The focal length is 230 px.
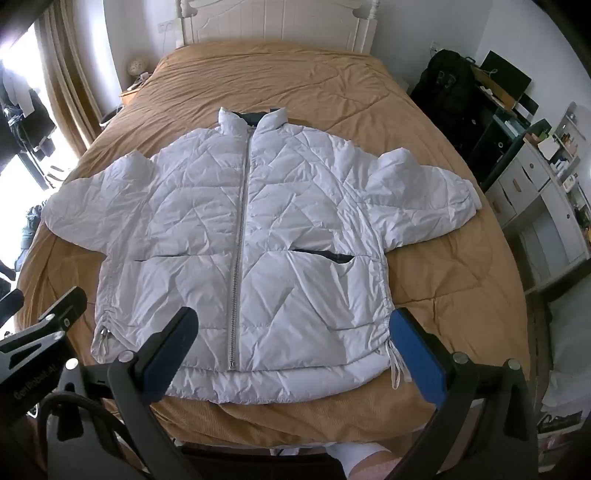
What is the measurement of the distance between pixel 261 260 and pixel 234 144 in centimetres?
37.0

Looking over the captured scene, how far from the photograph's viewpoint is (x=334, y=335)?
34.8 cm

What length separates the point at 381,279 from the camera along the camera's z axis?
1.347 feet

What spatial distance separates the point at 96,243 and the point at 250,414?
0.511 m

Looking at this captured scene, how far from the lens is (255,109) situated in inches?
28.86

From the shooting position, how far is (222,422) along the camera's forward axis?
272mm

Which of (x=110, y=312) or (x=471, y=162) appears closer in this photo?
(x=110, y=312)

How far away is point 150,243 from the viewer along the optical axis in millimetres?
424

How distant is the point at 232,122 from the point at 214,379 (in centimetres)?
67.3

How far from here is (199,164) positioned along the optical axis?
0.537 meters

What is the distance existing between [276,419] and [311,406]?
62mm

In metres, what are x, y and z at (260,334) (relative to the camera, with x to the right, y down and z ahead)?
(-0.049, 0.143, 0.334)

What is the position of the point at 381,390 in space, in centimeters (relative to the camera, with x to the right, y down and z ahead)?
(15.5, 25.5, 31.0)

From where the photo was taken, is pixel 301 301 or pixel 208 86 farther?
pixel 208 86

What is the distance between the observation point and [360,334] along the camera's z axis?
348 mm

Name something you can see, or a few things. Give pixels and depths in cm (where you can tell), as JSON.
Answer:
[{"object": "bed", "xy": [443, 295], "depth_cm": 42.4}, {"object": "white headboard", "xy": [277, 22]}, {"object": "black bag", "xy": [447, 85]}]

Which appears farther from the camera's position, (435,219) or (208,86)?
(208,86)

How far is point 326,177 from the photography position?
0.531m
